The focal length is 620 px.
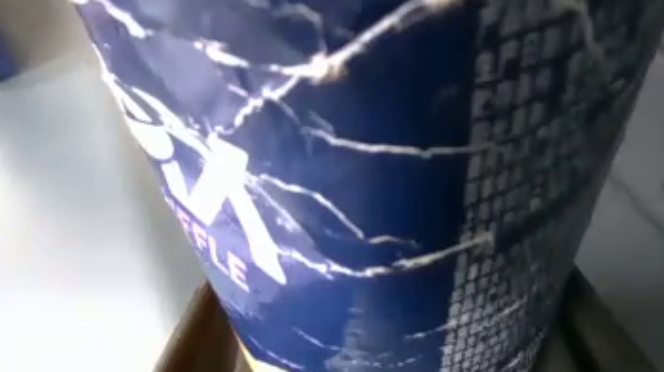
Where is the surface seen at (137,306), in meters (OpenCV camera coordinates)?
(-0.070, 0.044, 0.221)

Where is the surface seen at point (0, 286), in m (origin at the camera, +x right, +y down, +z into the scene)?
(-0.126, 0.038, 0.235)

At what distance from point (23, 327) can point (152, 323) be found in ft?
0.160

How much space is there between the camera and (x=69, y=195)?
0.846 ft

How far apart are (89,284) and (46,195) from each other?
52mm

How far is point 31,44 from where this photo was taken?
1.071 feet

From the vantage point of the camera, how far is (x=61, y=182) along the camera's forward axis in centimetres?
26.3

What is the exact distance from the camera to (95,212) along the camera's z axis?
0.251 meters

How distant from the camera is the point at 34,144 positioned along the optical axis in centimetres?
28.0

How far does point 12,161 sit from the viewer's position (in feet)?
0.902

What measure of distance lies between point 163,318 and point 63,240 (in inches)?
2.33

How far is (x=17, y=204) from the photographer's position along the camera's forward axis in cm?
25.9

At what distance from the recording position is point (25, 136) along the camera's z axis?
28.3 centimetres

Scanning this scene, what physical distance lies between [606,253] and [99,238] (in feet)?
0.620

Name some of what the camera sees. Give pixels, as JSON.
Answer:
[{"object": "can", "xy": [384, 184]}]
